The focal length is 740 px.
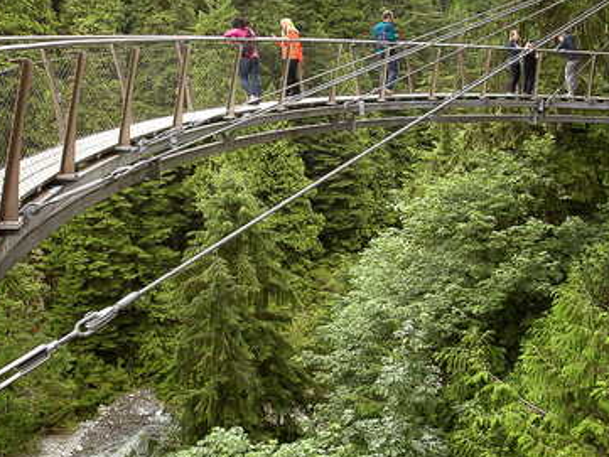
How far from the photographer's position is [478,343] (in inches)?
419

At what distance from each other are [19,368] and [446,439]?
7.02 m

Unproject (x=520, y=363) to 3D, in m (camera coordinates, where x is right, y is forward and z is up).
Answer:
(2.98, 10.17, -1.87)

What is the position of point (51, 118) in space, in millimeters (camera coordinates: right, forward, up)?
(-1801, 5282, 777)

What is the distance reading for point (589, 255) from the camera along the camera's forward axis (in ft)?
36.4

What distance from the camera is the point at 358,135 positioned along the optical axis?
2796 cm

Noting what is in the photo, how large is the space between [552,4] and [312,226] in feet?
45.7

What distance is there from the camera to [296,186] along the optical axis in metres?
25.4

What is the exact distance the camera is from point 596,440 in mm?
7524

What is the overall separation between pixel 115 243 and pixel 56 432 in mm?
5534

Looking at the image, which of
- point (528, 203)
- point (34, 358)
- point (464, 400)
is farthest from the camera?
point (528, 203)

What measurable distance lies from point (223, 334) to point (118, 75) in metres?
8.89

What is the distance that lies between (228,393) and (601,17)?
967cm

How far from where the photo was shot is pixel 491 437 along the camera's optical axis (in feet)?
29.0

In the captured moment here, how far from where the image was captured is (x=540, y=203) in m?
13.5

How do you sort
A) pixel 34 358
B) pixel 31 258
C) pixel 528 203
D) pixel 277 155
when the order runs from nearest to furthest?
pixel 34 358
pixel 528 203
pixel 31 258
pixel 277 155

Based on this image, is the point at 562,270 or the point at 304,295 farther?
the point at 304,295

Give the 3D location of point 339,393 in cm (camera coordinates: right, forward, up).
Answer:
(57, 1185, -267)

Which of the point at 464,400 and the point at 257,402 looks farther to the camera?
the point at 257,402

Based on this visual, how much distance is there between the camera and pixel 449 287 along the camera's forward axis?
1189cm

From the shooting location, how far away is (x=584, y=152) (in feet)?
46.0

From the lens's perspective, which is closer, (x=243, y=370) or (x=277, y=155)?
(x=243, y=370)

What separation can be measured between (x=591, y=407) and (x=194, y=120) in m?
5.28
